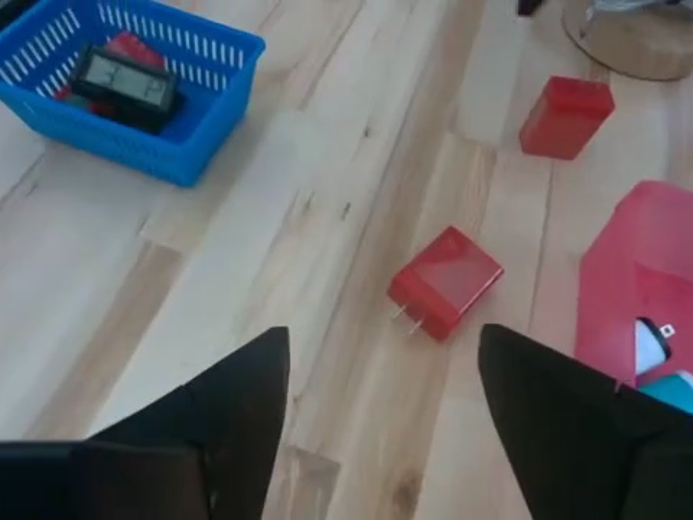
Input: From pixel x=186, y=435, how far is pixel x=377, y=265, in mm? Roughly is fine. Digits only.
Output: 254
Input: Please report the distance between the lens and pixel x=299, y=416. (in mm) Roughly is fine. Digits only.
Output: 255
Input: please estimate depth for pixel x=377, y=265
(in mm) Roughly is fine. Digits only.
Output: 308
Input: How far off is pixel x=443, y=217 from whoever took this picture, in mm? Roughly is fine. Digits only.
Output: 334
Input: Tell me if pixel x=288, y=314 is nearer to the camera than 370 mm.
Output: yep
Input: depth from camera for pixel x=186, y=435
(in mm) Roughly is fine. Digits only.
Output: 58
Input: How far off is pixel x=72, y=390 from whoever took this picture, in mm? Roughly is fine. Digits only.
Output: 248
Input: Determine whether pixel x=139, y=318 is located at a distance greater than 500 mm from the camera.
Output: nope
